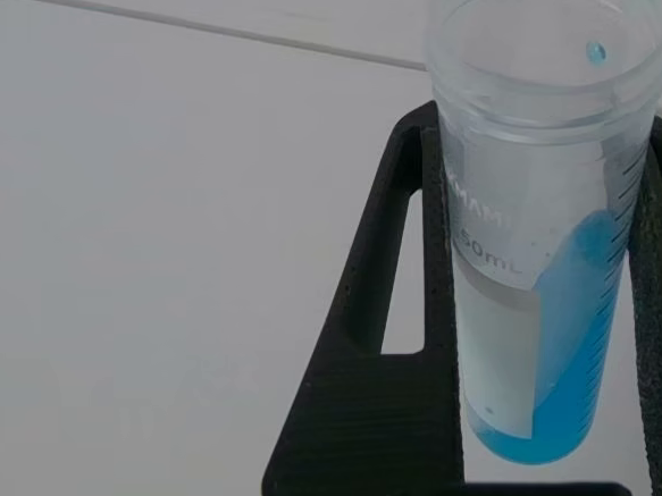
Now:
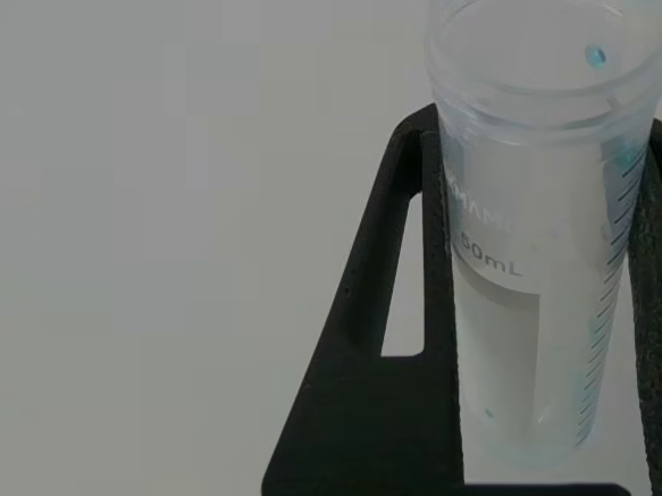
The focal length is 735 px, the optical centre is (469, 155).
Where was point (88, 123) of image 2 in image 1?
[63, 296]
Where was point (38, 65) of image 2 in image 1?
[18, 240]
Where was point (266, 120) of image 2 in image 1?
[242, 286]
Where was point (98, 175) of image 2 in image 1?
[69, 348]
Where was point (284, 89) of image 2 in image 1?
[261, 254]
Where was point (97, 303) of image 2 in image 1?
[56, 486]
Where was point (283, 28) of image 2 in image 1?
[261, 196]
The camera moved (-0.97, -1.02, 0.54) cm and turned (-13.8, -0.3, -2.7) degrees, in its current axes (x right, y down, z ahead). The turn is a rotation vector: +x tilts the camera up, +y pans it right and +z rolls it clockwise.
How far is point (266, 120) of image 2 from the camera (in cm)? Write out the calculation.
Same point in image 1: (242, 286)
Lens distortion: small
Without the rotation = (242, 286) rotated by (13.8, 0.3, 2.7) degrees = (247, 97)
Parallax in y = 97 - 120 = -23 px
Pixels from centre = 97 - 155 = -58 px
Depth = (focal length * move down - pixels from centre * move ahead) / parallax = (735 * (-1.02) - (-58) * 0.54) / (-23) = (-749.7 - (-31.32)) / (-23) = -718.38 / (-23) = 31.2 cm
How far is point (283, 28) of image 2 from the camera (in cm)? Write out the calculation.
Same point in image 1: (261, 196)
Lens distortion: small
Without the rotation = (261, 196) rotated by (13.8, 0.3, 2.7) degrees = (264, 7)
Parallax in y = 7 - 28 = -21 px
Pixels from centre = 7 - 155 = -148 px
Depth = (focal length * move down - pixels from centre * move ahead) / parallax = (735 * (-1.02) - (-148) * 0.54) / (-21) = (-749.7 - (-79.92)) / (-21) = -669.78 / (-21) = 31.9 cm
